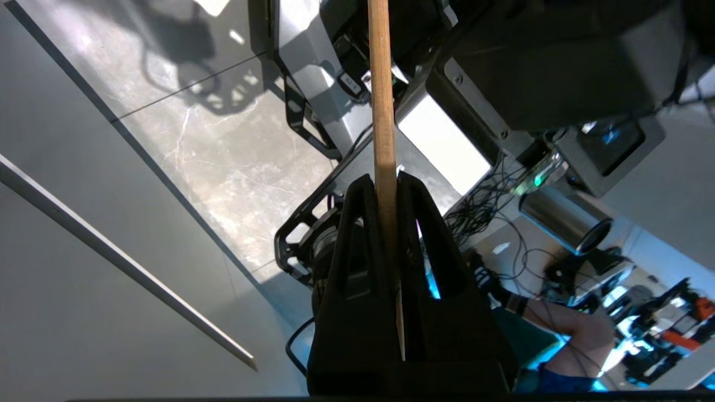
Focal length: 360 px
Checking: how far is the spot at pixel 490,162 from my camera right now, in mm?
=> 468 mm
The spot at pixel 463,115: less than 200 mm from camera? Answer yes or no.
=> No
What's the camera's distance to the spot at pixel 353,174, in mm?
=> 452 mm
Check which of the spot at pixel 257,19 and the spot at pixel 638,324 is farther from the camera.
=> The spot at pixel 638,324
